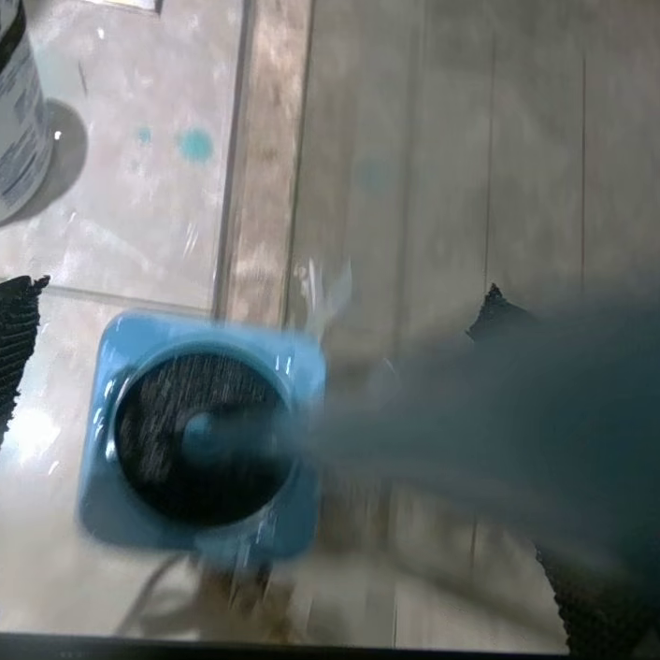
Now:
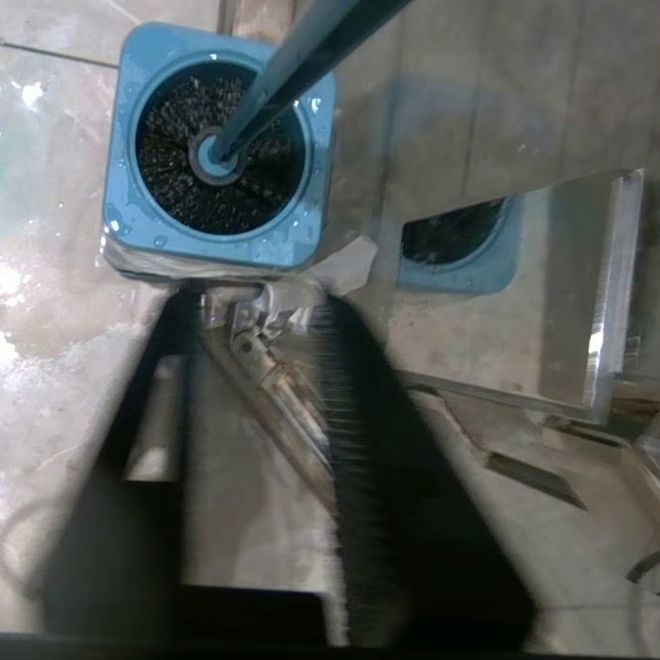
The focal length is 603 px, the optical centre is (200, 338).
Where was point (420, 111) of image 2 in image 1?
[425, 329]
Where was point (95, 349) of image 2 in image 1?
[89, 591]
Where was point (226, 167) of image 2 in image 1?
[214, 452]
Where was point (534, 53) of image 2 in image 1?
[536, 266]
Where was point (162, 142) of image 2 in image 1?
[145, 429]
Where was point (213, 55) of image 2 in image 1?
[198, 340]
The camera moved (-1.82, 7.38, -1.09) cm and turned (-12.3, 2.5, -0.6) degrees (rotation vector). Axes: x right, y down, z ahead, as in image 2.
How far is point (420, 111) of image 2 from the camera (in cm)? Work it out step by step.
Same point in image 1: (425, 329)
Lens distortion: small
With the camera's turn undone = (425, 329) rotated by (12.3, -2.5, 0.6) degrees = (402, 200)
Parallax in y = 200 - 111 = 89 px
Pixels from centre = 200 - 338 = -138 px
Depth = (focal length * move down - pixels from centre * move ahead) / parallax = (603 * 7.38 - (-138) * (-1.09)) / 89 = (4450.14 - 150.42) / 89 = 4299.72 / 89 = 48.3 cm
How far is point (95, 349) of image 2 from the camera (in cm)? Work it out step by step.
Same point in image 1: (89, 591)
Lens distortion: small
With the camera's turn undone = (89, 591) rotated by (12.3, -2.5, 0.6) degrees = (67, 450)
Parallax in y = 450 - 349 = 101 px
Pixels from centre = 450 - 338 = 112 px
Depth = (focal length * move down - pixels from centre * move ahead) / parallax = (603 * 7.38 - 112 * (-1.09)) / 101 = (4450.14 - (-122.08)) / 101 = 4572.22 / 101 = 45.3 cm
